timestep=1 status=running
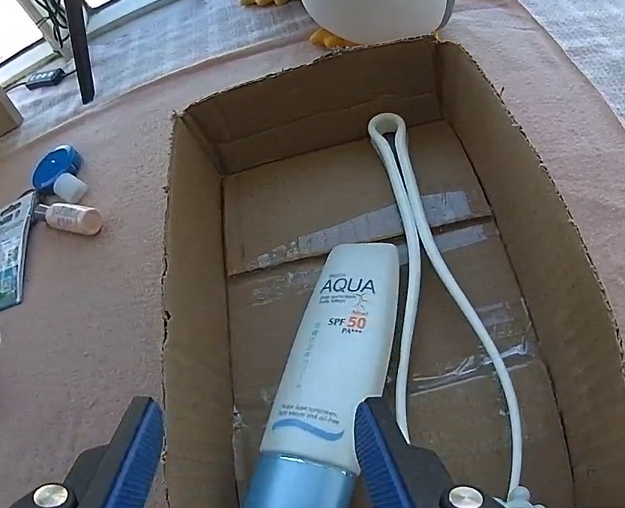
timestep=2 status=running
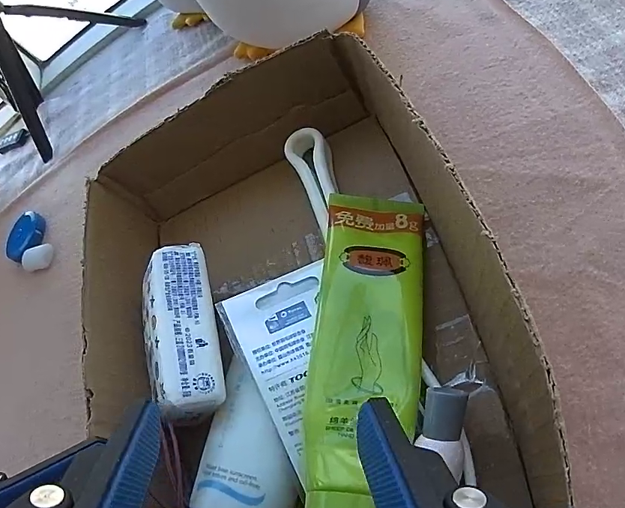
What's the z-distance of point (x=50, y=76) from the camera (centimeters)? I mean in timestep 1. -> 47.6 centimetres
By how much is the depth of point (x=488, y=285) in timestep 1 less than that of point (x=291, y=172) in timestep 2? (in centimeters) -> 3.9 centimetres
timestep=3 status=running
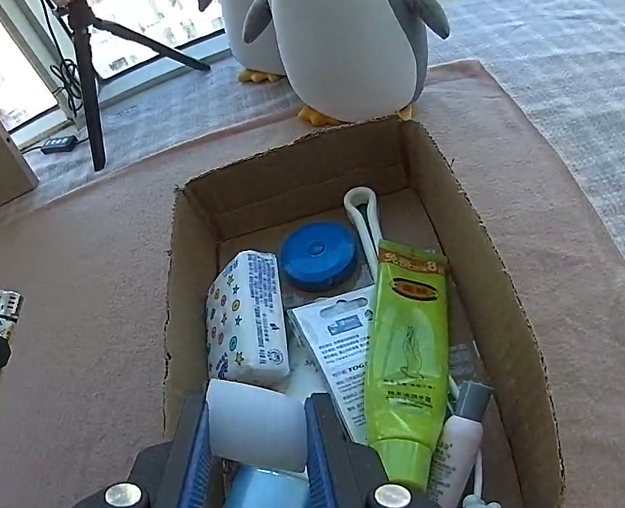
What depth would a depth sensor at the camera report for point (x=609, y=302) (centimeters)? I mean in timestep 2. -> 17.0 centimetres
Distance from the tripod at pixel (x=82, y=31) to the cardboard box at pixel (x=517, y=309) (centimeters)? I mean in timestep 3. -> 49.6 centimetres
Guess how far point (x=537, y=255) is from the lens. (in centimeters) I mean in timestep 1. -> 19.7 centimetres
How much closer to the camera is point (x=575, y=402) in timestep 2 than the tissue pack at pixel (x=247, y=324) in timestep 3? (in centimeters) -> 7.6 centimetres
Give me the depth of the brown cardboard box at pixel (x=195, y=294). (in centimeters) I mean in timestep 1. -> 22.1 centimetres
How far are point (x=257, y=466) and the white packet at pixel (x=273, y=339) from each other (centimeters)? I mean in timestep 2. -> 5.2 centimetres
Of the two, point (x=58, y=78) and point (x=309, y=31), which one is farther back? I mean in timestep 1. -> point (x=58, y=78)
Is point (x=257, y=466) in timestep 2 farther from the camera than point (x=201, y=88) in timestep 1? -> no
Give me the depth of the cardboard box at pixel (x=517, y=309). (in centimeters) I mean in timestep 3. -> 19.5 centimetres
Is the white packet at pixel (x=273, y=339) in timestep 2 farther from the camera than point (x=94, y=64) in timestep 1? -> no
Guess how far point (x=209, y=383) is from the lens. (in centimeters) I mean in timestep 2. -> 18.1 centimetres
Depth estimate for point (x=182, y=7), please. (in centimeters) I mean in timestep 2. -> 39.4 centimetres
